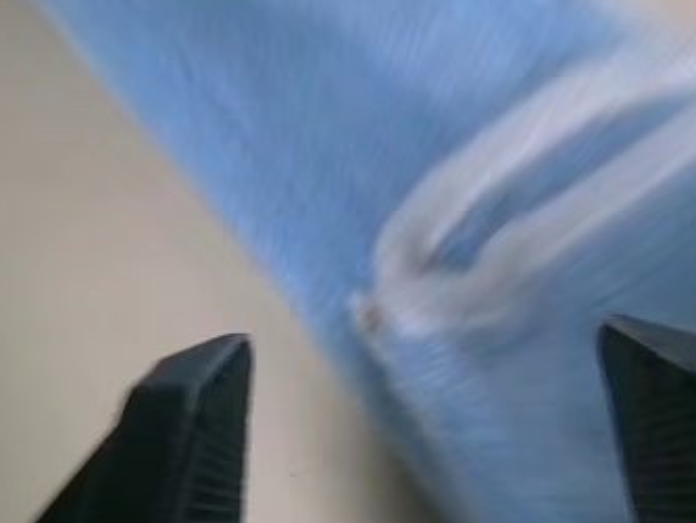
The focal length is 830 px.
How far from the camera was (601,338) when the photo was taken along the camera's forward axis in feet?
0.354

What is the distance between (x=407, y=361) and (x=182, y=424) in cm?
6.3

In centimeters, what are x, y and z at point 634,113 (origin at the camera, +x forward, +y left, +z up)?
(15.1, -5.2, 2.7)

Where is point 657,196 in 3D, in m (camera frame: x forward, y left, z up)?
(0.140, -0.052, 0.011)

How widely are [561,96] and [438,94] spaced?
0.076 feet

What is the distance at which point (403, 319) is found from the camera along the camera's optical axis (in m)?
0.135

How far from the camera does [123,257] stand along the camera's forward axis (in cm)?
14.9

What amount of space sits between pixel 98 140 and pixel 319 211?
4.8cm

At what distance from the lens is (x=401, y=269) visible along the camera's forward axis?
0.141 meters

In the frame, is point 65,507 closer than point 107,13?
Yes

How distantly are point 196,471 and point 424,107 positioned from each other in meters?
0.103

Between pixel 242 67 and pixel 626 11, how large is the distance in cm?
7.9

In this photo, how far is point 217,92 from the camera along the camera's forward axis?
6.45 inches

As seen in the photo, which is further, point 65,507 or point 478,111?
point 478,111

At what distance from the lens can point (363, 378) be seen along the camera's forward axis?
13.3 cm

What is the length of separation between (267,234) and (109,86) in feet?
0.161

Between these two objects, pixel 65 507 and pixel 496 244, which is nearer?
pixel 65 507

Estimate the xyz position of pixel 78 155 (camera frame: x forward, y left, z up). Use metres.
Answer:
(0.160, 0.052, 0.021)

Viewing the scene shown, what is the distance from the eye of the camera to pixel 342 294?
0.141 m

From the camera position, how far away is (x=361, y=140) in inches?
6.11

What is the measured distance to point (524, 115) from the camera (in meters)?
0.153
